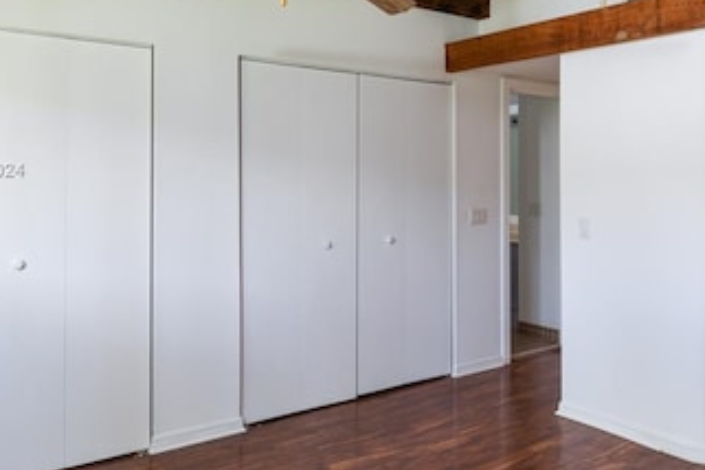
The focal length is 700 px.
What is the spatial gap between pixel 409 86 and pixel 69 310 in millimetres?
2346

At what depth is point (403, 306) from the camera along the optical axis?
4.62 meters

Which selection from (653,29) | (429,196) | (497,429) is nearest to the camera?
(653,29)

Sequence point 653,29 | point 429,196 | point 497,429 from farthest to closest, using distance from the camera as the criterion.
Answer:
1. point 429,196
2. point 497,429
3. point 653,29

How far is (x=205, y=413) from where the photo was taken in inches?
155

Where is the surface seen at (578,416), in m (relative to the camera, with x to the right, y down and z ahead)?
(1.28, 1.01, 3.90)

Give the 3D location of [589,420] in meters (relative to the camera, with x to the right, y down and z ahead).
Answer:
(1.32, 1.02, 3.84)

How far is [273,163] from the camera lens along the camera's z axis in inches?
160

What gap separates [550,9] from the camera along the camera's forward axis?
4141mm

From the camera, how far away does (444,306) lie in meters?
4.80

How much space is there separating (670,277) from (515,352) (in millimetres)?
2195

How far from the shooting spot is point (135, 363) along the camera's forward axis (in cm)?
373

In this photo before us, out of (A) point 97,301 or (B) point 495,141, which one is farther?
(B) point 495,141

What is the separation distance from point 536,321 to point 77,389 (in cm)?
388

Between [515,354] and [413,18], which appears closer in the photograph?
[413,18]

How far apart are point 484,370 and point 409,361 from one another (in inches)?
25.0

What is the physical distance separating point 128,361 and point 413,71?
7.82 ft

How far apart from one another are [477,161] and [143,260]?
2.33 metres

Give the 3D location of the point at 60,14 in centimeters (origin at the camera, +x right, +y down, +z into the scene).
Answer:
(-135, -105, 341)

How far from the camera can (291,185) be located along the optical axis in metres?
4.13

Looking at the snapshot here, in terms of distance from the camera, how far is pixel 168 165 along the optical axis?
372 cm

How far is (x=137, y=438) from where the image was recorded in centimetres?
378
